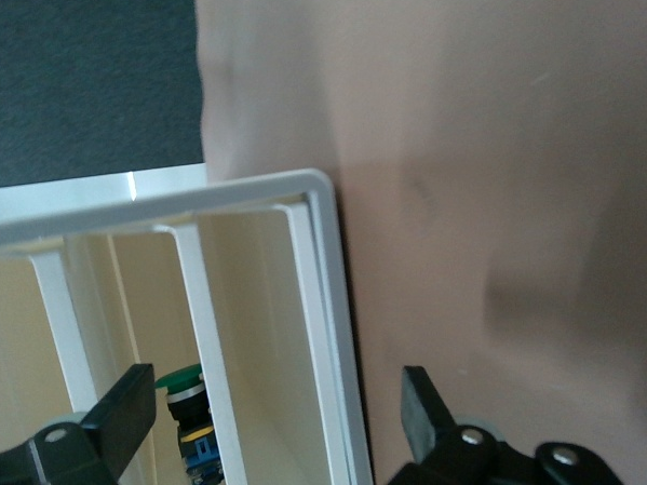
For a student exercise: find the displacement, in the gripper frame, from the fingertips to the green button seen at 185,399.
left: 73 millimetres; down: 66 millimetres; forward: 120 millimetres

